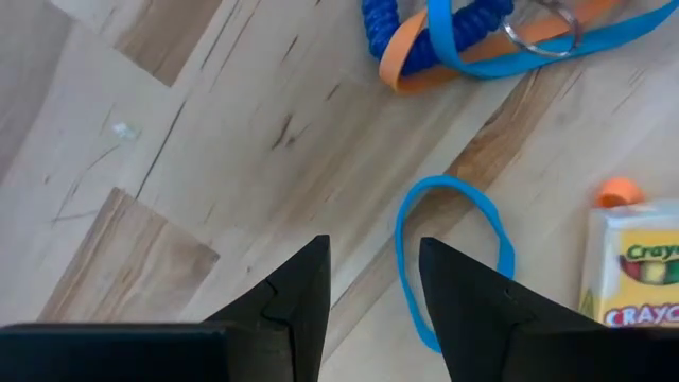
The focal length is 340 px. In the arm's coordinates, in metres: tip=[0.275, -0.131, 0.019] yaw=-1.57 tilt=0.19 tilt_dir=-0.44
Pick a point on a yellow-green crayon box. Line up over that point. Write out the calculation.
Yellow-green crayon box: pixel (630, 270)
Where the gripper would land: (367, 241)
Offset right in the picture ≈ 0.079 m
Offset up in the picture ≈ -0.004 m
Picture right, in the arm's axes = (cos(yaw), sin(yaw)) = (cos(-1.57), sin(-1.57)) = (0.001, -1.000)
Picture up, in the arm's axes = (-sin(yaw), cos(yaw)) = (1.000, 0.001)
Move = offset right × picture right + offset up × picture up = 0.079 × (0.001, -1.000) + (-0.004) × (1.000, 0.001) = (-0.004, -0.079) m
New position = tip + move = (0.275, -0.131) + (-0.004, -0.079) = (0.271, -0.210) m
Length of the move = √((-0.004)² + (-0.079)²) = 0.079 m
Lined up before the move (within 0.02 m)? 0.079 ≥ 0.02, so no
